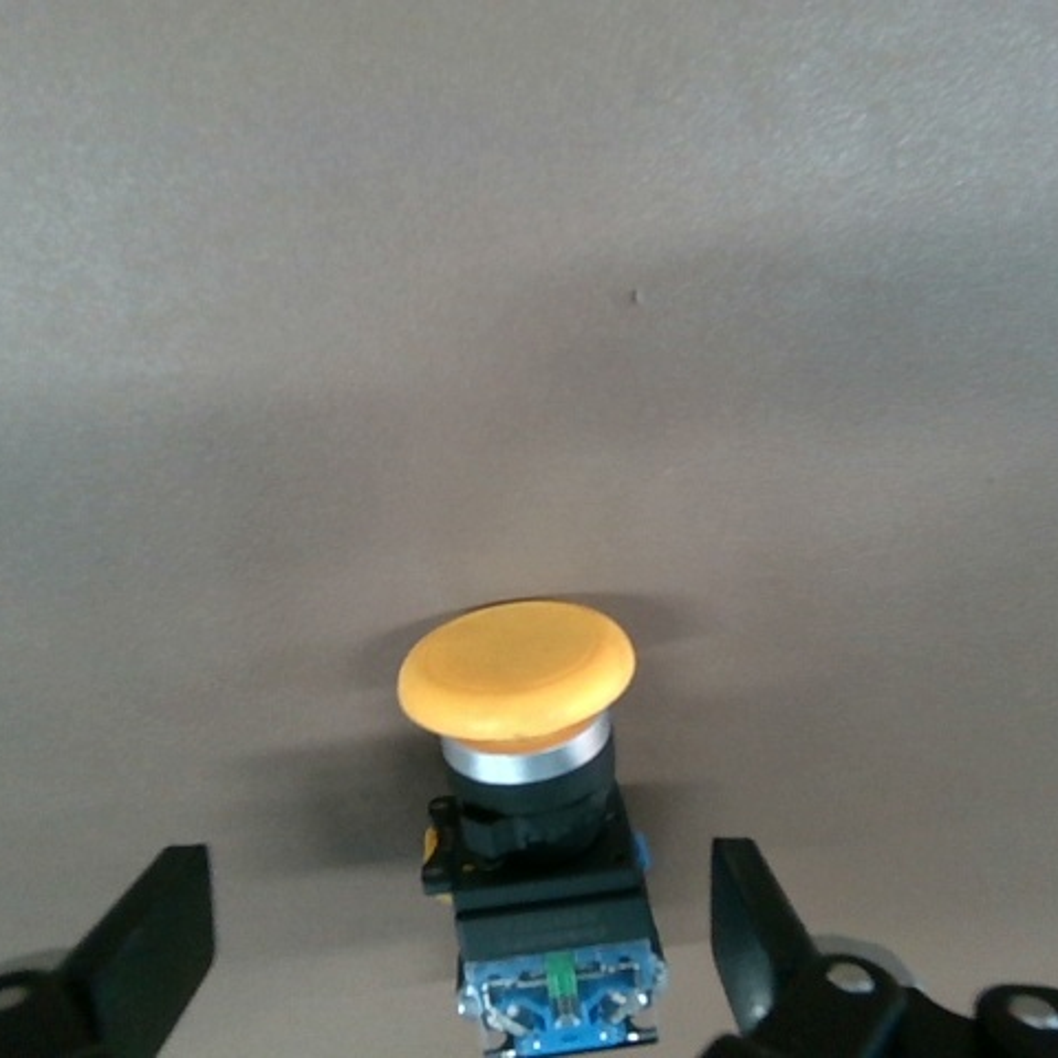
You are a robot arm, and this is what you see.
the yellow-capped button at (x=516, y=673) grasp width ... 0.037m
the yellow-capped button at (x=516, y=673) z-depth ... 0.136m
